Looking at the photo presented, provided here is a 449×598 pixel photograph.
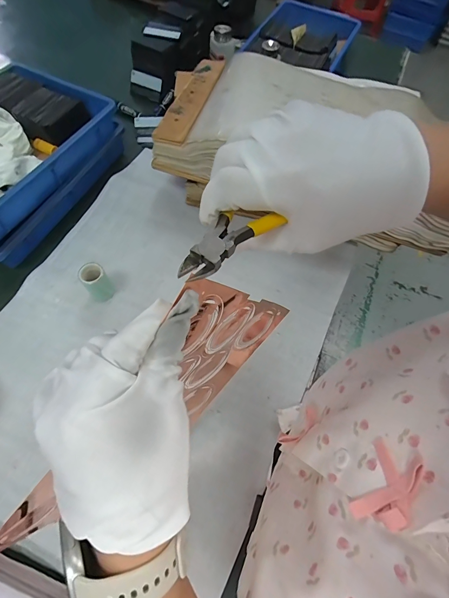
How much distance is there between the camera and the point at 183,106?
1.822 ft

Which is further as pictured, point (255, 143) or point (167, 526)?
point (255, 143)

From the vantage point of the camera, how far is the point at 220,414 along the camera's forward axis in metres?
0.456

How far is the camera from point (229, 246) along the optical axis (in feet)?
0.574

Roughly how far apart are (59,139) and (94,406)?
0.602 m

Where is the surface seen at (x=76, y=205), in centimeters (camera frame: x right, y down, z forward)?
(-29.2, -18.5, 60.9)

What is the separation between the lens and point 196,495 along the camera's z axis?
1.331 feet

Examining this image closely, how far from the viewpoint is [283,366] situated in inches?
19.52

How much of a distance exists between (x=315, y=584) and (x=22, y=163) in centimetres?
66.2

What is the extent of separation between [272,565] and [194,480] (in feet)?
0.774

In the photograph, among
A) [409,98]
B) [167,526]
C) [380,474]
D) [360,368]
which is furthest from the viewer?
[409,98]

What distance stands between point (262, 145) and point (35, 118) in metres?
0.586

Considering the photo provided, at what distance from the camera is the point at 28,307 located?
1.663 ft

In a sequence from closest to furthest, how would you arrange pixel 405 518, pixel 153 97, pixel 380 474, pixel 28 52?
pixel 405 518 → pixel 380 474 → pixel 153 97 → pixel 28 52

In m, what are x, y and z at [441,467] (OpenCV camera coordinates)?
(0.123, 0.095, 0.176)

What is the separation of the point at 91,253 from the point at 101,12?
3.105 feet

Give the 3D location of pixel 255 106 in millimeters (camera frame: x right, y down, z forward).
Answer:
(54, -337, 543)

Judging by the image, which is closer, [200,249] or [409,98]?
[200,249]

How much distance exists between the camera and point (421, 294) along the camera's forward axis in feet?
4.750

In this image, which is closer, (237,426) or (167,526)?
(167,526)

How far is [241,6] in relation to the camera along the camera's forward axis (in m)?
0.883

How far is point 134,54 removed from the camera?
725 millimetres

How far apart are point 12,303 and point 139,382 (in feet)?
1.559
